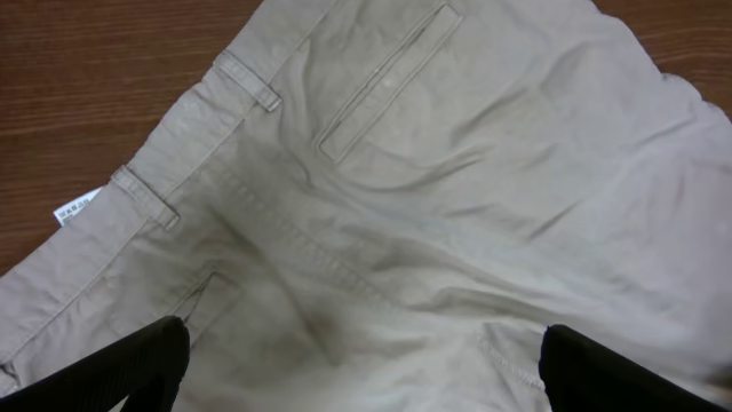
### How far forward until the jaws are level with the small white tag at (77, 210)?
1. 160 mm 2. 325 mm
1.

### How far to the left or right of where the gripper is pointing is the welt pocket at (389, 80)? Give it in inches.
Right 0.7 in.

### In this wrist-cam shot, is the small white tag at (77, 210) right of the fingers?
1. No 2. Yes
1.

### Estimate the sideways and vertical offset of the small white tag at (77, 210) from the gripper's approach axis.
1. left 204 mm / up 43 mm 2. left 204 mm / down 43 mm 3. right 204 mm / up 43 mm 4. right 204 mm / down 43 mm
2.

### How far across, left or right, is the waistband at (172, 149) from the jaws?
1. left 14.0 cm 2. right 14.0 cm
1.

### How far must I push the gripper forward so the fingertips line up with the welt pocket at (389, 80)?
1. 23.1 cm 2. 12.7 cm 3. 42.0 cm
1.

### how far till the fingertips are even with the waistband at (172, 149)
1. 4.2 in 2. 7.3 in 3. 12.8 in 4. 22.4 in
2.

